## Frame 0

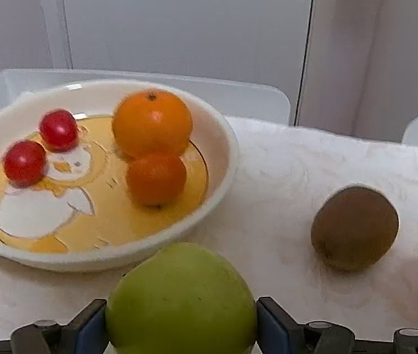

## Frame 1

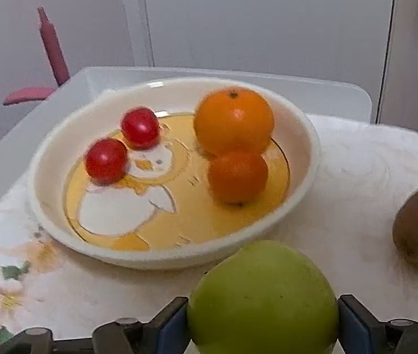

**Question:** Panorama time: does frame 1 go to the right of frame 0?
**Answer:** no

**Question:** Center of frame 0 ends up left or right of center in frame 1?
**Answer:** right

